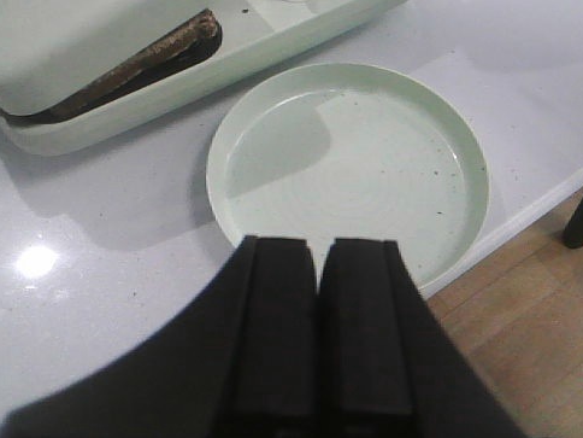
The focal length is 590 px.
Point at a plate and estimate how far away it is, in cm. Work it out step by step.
Location: (333, 151)
Edges: (212, 145), (488, 191)
Size in the image = √((488 - 212)² + (191 - 145)²) = 280 px
Real size ≈ 18.4 cm
Distance from the camera = focal length · real size / size in the image = 590 · 18.4 / 280 = 38.8 cm
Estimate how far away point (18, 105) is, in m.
0.320
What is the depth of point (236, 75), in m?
0.407
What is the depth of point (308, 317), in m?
0.089
